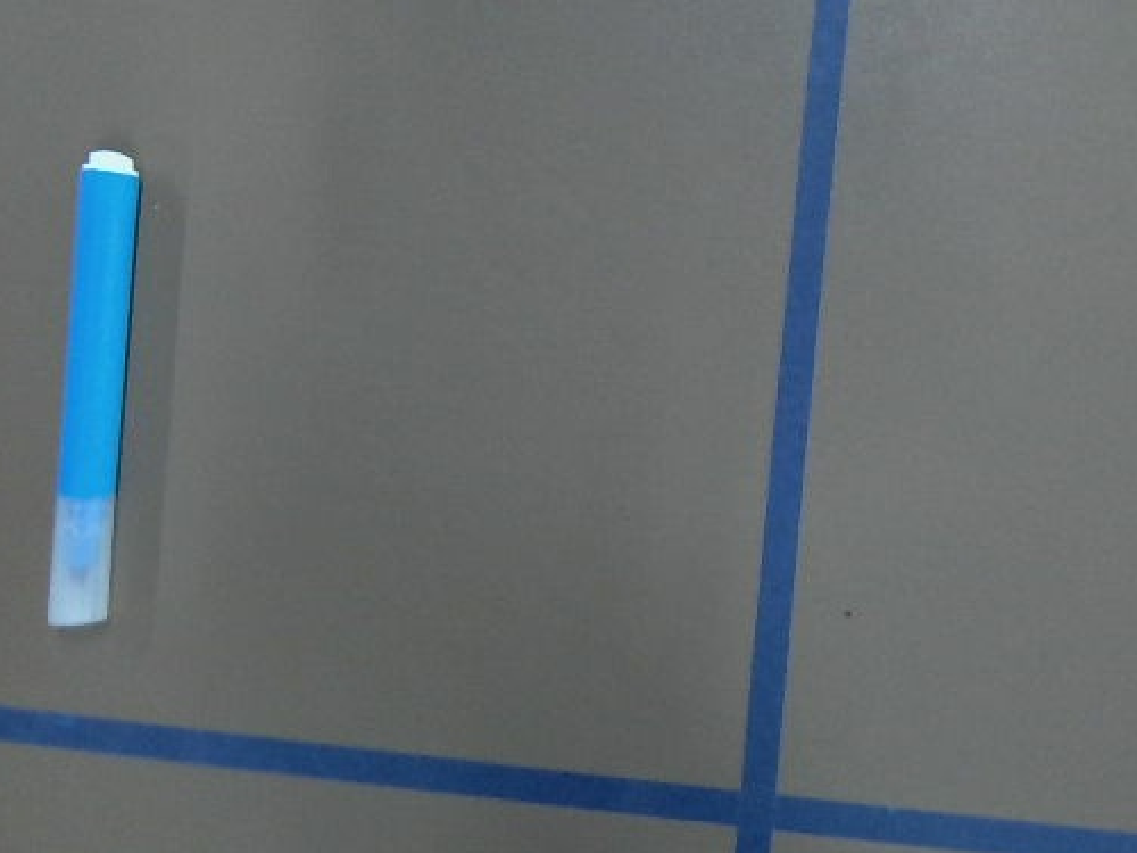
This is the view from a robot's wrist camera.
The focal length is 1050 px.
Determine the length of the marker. 13.5 centimetres.
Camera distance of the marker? 29.7 centimetres.
